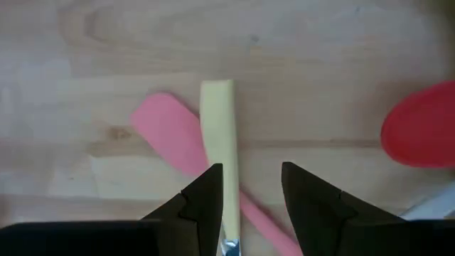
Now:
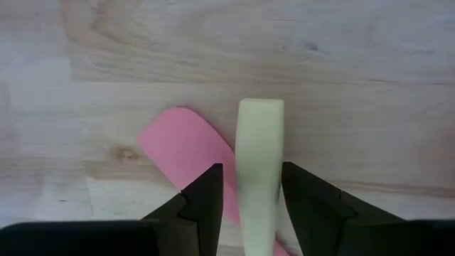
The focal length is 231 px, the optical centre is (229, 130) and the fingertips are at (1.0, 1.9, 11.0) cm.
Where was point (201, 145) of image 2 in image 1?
[178, 122]
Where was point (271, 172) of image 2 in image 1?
[230, 136]
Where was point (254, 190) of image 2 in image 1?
[219, 151]
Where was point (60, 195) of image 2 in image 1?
[68, 174]
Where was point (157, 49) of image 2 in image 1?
[137, 47]
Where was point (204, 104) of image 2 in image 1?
[178, 89]
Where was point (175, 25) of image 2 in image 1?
[150, 27]
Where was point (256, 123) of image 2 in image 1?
[215, 99]
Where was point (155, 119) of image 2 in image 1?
[141, 104]
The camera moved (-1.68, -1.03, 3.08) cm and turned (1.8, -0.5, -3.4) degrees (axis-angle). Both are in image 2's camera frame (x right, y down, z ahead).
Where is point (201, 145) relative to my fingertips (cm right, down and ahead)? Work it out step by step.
Same point in image 1: (178, 122)
Lens distortion: small
Without the rotation = (178, 122) rotated by (-1.8, 0.5, 3.4) degrees = (180, 126)
Parallax in x = 180 - 201 = -21 px
Pixels from centre = 180 - 229 = -49 px
Depth = (focal length × move right - pixels from centre × move ahead) / parallax = (231 × (-1.68) - (-49) × 3.08) / (-21) = (-388.08 - (-150.92)) / (-21) = -237.16 / (-21) = 11.3 cm
Right of the camera = (x - centre x) × depth / focal length = (201 - 229) × 11.3 / 231 = -1.4 cm
Down from the camera = (y - centre y) × depth / focal length = (145 - 130) × 11.3 / 231 = 0.7 cm
From the fingertips = (right, down, depth) - fingertips = (-1.4, 0.7, 11.3) - (1.0, 1.9, 11.0) = (-2.4, -1.2, 0.3) cm
If I closed now, would that point be between the fingertips? maybe
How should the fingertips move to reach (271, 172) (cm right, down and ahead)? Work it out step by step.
Same point in image 1: (230, 136)
Lens distortion: small
Without the rotation = (230, 136) rotated by (-1.8, 0.5, 3.4) degrees = (231, 143)
Parallax in x = 231 - 271 = -40 px
Pixels from centre = 231 - 229 = 2 px
Depth = (focal length × move right - pixels from centre × move ahead) / parallax = (231 × (-1.68) - 2 × 3.08) / (-40) = (-388.08 - 6.16) / (-40) = -394.24 / (-40) = 9.9 cm
Right of the camera = (x - centre x) × depth / focal length = (271 - 229) × 9.9 / 231 = 1.8 cm
Down from the camera = (y - centre y) × depth / focal length = (172 - 130) × 9.9 / 231 = 1.8 cm
From the fingertips = (right, down, depth) - fingertips = (1.8, 1.8, 9.9) - (1.0, 1.9, 11.0) = (0.8, -0.1, -1.1) cm
If I closed now, would that point be between the fingertips? yes
